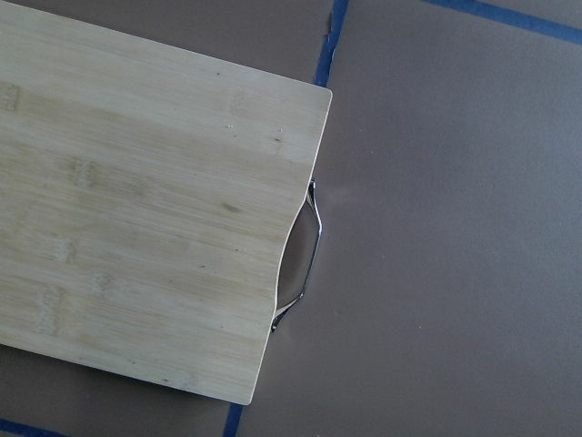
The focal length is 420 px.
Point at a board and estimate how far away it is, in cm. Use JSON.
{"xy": [156, 161], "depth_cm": 29.9}
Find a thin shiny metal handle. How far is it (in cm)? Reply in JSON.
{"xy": [310, 199], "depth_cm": 31.4}
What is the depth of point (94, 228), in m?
0.302
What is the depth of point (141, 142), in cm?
29.8
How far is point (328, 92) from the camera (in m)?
0.299
